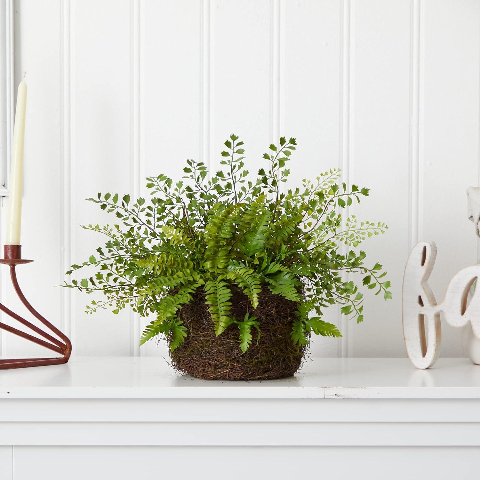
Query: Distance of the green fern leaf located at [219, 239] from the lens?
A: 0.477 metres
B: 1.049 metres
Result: B
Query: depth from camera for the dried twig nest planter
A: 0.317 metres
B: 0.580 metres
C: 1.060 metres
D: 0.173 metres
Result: C
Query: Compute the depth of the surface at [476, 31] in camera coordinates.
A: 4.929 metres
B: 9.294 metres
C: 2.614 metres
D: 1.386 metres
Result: D
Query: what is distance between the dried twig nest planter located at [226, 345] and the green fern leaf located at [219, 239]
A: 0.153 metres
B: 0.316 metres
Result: A
